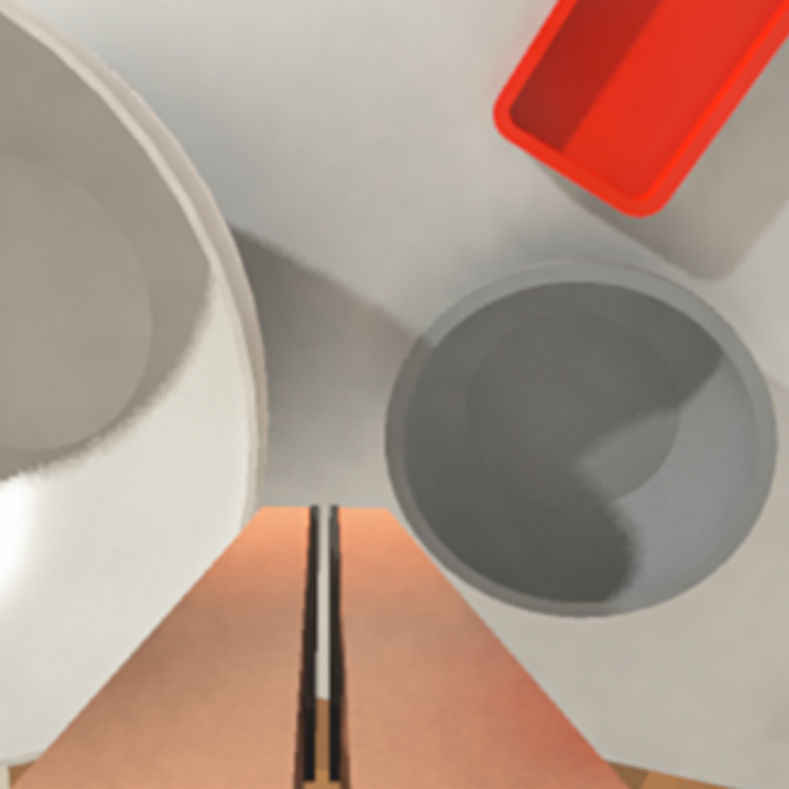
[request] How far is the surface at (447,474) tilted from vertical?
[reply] Approximately 41°
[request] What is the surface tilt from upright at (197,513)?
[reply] Approximately 35°
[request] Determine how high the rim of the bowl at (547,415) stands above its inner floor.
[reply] Approximately 2.2 centimeters
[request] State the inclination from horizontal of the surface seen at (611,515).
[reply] Approximately 35°
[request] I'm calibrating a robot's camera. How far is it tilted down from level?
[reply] Approximately 68°
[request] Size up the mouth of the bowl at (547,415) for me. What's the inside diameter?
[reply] Approximately 7.4 centimeters
